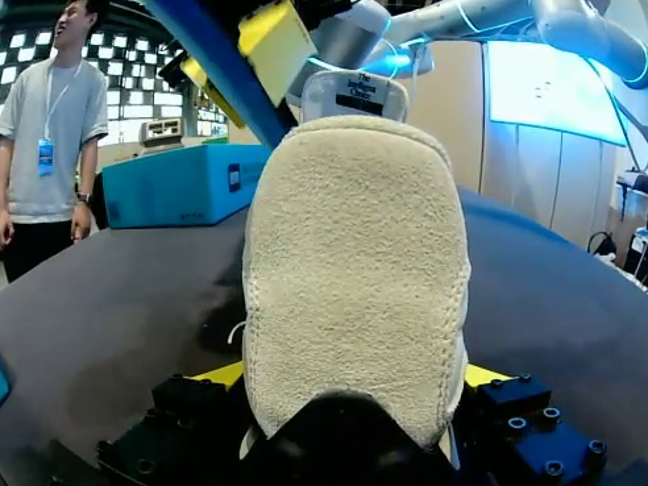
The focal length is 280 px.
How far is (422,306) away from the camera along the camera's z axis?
0.229 ft

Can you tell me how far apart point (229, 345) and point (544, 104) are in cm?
211.2

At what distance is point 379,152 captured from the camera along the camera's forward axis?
73mm

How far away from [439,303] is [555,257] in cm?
36.7

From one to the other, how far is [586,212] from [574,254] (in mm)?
2462

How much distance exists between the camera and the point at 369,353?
0.070 meters

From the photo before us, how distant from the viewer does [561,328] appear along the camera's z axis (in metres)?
0.155

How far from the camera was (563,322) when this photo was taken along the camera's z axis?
16.2 centimetres

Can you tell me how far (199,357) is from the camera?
157mm

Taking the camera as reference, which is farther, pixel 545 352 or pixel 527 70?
pixel 527 70

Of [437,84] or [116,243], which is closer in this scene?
[116,243]

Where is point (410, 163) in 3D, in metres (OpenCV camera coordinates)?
(0.023, -0.022, 0.072)

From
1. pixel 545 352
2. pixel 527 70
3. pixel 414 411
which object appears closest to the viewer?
pixel 414 411

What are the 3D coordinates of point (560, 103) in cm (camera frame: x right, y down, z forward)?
(149.6, -95.6, 114.6)

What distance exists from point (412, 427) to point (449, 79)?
7.776 ft

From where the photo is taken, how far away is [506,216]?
50.8 cm

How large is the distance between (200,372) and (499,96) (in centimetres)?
221.6

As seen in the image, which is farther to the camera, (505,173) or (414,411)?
(505,173)

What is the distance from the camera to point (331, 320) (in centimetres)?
7.3

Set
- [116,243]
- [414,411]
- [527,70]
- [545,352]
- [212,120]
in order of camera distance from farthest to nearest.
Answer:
[212,120]
[527,70]
[116,243]
[545,352]
[414,411]

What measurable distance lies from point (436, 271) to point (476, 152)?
7.396 feet

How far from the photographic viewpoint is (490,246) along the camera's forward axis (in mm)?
337

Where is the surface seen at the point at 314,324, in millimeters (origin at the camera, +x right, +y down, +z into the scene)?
(-3, 22, 73)
